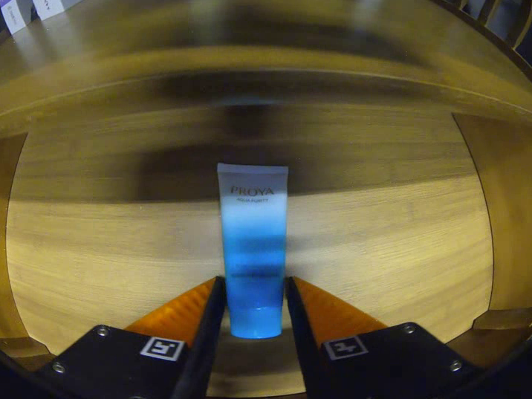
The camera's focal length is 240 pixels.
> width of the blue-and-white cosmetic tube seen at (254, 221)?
Best guess: 3.7 cm.
